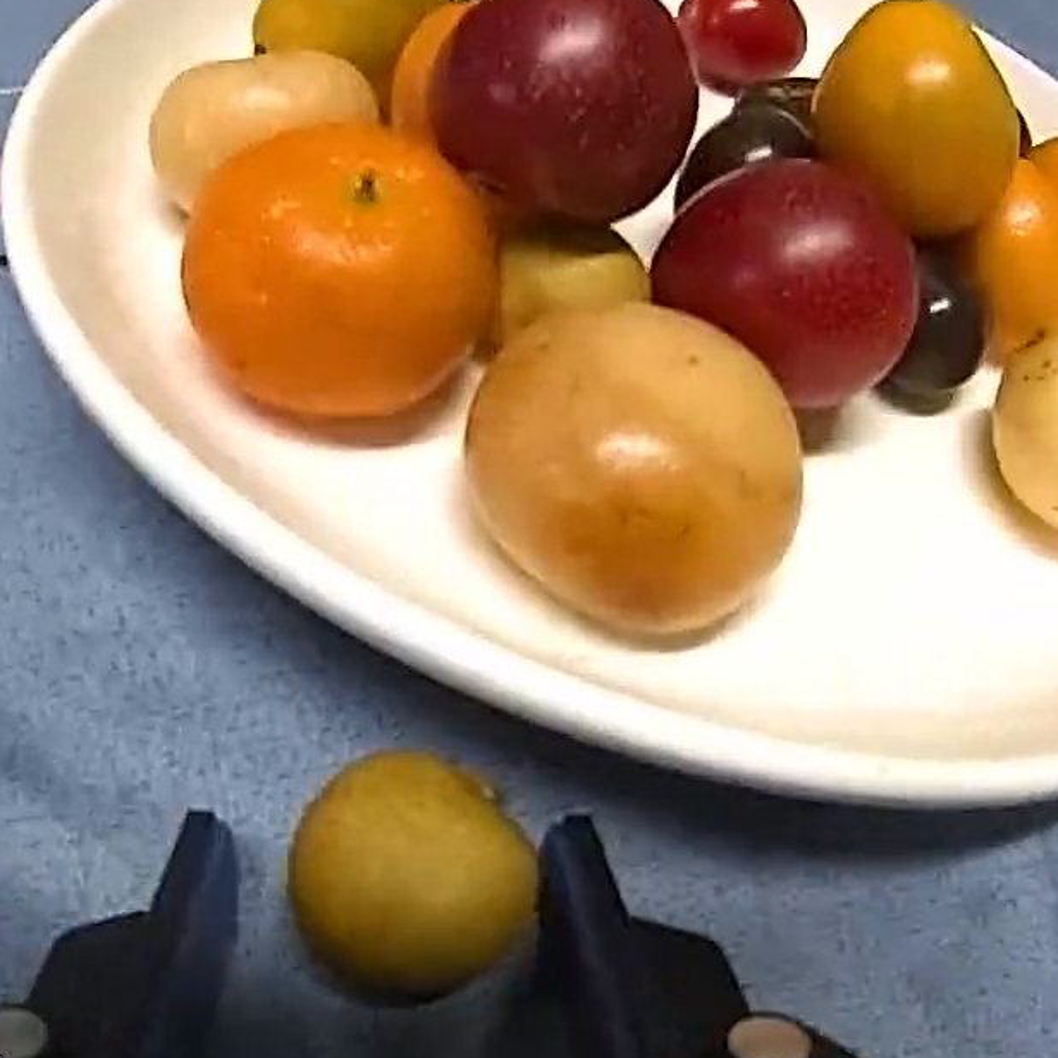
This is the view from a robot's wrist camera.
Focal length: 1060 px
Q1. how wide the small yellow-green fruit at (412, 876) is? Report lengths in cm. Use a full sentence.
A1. The small yellow-green fruit at (412, 876) is approximately 2.7 cm in width.

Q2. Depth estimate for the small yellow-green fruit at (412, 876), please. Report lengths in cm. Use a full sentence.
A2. The distance between the lens and the small yellow-green fruit at (412, 876) is 10.8 cm.

